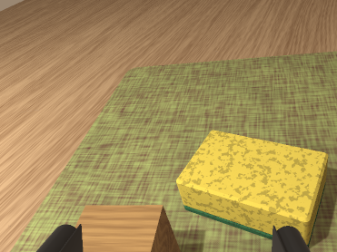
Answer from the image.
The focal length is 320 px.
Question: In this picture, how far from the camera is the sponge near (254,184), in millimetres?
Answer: 232 millimetres or so.

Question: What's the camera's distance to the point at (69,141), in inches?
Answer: Looks like 15.7 inches.

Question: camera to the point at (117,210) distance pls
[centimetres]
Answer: Somewhere near 22.1 centimetres.

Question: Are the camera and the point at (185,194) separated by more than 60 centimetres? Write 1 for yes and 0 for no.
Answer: 0

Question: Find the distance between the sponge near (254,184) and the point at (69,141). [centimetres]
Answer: That's roughly 24.8 centimetres.

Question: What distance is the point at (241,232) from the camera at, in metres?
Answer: The point at (241,232) sits about 0.247 metres away.

